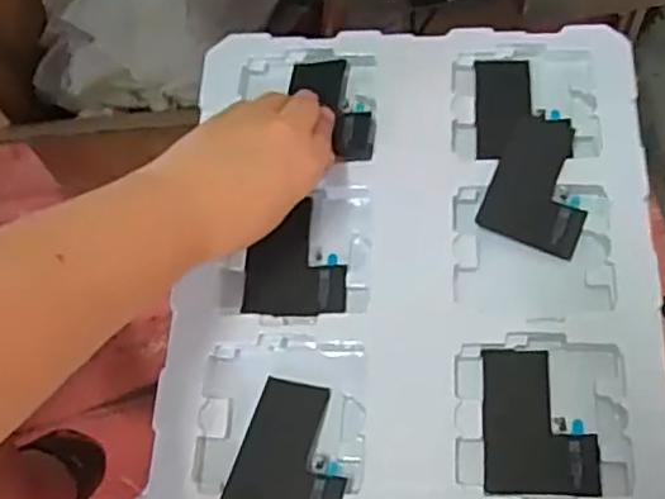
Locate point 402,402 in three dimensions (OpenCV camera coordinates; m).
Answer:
(0.039, 0.083, 0.390)

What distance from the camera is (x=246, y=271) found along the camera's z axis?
443mm

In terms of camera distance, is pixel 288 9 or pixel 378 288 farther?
pixel 288 9

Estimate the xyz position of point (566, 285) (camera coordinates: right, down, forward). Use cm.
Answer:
(13.7, 2.1, 41.0)

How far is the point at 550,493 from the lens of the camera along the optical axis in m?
0.36

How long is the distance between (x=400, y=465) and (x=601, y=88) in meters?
0.26

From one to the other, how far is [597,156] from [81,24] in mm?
641

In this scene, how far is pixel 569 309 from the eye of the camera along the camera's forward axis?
0.40m

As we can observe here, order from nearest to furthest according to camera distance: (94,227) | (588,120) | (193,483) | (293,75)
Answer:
1. (94,227)
2. (193,483)
3. (588,120)
4. (293,75)

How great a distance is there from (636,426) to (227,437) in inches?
8.64

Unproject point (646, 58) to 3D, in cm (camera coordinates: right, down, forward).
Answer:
(51.9, -31.2, 115.9)

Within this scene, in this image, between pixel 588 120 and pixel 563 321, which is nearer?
pixel 563 321

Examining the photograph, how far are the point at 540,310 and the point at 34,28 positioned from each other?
0.77m

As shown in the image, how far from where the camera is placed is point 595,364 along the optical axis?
0.39 m

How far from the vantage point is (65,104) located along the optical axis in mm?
893

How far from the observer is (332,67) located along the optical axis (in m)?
0.49

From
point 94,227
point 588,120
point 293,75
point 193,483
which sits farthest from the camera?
point 293,75

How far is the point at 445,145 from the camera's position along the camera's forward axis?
0.45 metres

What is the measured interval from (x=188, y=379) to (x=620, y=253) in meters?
0.25

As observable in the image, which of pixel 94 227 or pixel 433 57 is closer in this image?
pixel 94 227

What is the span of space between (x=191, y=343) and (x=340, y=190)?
0.13 meters

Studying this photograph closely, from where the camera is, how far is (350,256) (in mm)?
440

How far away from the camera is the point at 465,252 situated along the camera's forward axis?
42.5 centimetres
